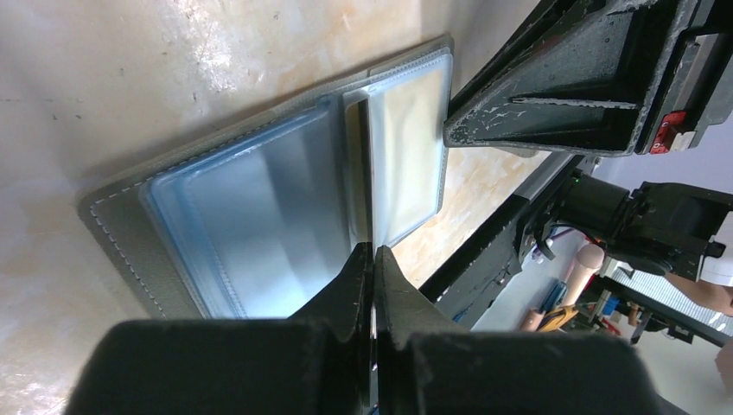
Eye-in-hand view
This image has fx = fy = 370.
Between the spot at pixel (22, 105) and the spot at pixel (171, 182), the object deeper in the scene is the spot at pixel (171, 182).
The real-world distance between the spot at pixel (473, 68) and the spot at pixel (22, 105) is approximately 18.6 cm.
The scene depth at the spot at pixel (65, 393) is 11.3 cm.
Between the spot at pixel (473, 68) and the spot at pixel (691, 53), the lens is nearest to the spot at pixel (691, 53).
The distance between the camera and the spot at pixel (34, 130) comes out to 8.2 cm.
